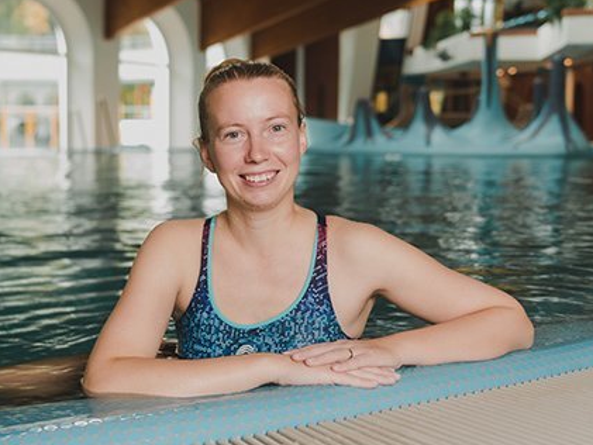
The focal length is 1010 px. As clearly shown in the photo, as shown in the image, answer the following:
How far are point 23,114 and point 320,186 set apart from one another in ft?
50.1

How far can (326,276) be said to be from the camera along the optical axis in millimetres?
2081

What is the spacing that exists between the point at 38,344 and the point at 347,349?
5.46 feet

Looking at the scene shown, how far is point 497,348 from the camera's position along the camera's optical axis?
2.07m

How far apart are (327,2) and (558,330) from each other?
2243 centimetres

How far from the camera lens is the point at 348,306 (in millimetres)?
2131

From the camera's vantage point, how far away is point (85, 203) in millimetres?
8169

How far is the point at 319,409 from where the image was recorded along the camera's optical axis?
5.55 ft

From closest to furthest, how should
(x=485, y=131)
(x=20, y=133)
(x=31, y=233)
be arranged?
(x=31, y=233) < (x=485, y=131) < (x=20, y=133)

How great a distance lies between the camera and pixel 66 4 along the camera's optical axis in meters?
22.2

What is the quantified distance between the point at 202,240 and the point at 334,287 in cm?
29

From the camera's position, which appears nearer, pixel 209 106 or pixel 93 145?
pixel 209 106

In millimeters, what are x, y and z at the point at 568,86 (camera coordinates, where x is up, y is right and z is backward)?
(4148, 8280, -31273)

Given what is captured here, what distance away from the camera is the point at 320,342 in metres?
2.10

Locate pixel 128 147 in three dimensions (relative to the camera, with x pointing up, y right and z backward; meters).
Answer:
(1.86, -4.12, -24.67)

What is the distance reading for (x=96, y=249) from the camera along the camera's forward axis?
17.5 ft

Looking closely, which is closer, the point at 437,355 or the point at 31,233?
the point at 437,355

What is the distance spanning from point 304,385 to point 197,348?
38 cm

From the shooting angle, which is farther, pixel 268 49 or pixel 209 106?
pixel 268 49

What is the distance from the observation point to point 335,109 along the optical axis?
1182 inches

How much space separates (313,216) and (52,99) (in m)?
22.9

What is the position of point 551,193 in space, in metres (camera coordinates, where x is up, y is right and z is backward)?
(0.26, 2.28, -9.19)

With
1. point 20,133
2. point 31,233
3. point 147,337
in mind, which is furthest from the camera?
point 20,133
